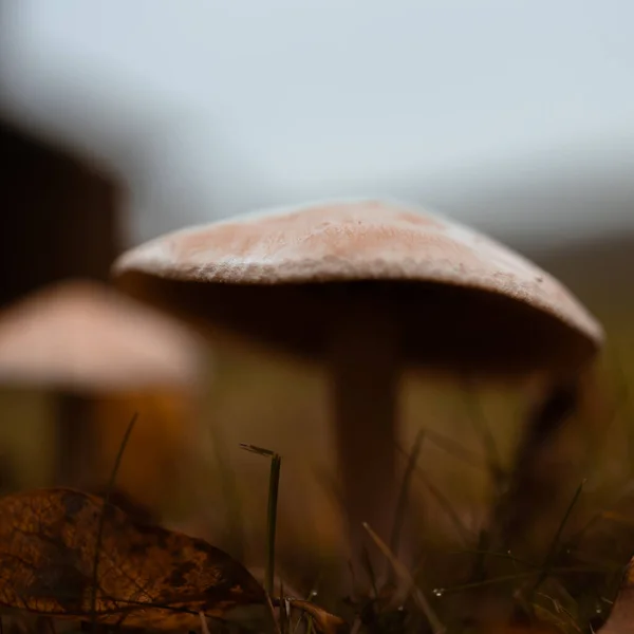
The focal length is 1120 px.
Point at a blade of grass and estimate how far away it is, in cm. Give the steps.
Pixel: (103, 522)
Edge pixels: (92, 630), (136, 412)
Apparent size = √((136 − 92)² + (630 − 412)²) = 222 px
Physical size ≈ 3.2 cm
Depth = focal length × physical size ÷ apparent size = 1120 × 3.2 ÷ 222 = 16.1 cm
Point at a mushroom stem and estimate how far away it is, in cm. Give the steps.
Pixel: (366, 413)
Edge pixels: (357, 551), (364, 303)
Apparent size = √((364 − 357)² + (551 − 303)²) = 248 px
Physical size ≈ 4.7 cm
Depth = focal length × physical size ÷ apparent size = 1120 × 4.7 ÷ 248 = 21.2 cm
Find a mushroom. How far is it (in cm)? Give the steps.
Pixel: (367, 310)
Edge pixels: (117, 263), (591, 356)
Apparent size = √((591 − 117)² + (356 − 263)²) = 483 px
Physical size ≈ 9.1 cm
Depth = focal length × physical size ÷ apparent size = 1120 × 9.1 ÷ 483 = 21.1 cm
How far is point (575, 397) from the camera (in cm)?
24.4
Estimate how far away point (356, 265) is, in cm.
16.4
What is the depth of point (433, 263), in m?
0.17
